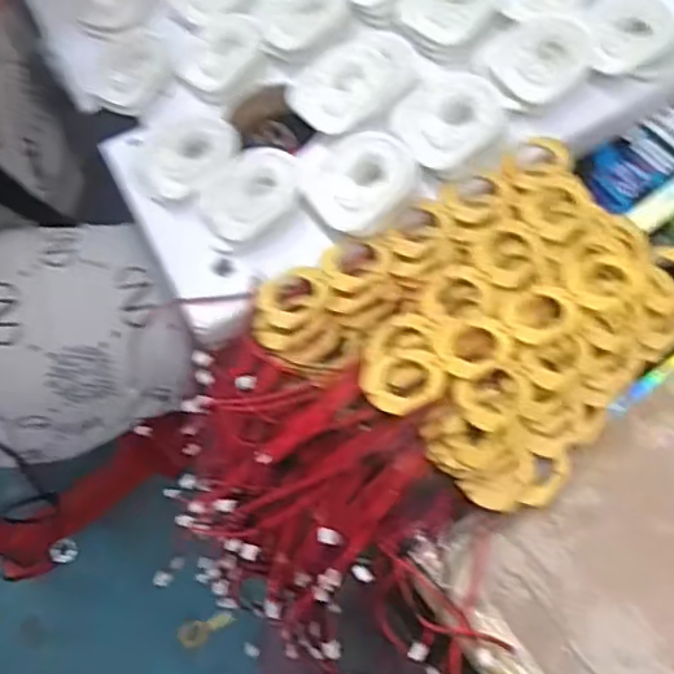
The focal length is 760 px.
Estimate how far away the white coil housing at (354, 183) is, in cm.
41.6
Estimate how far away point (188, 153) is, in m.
0.446
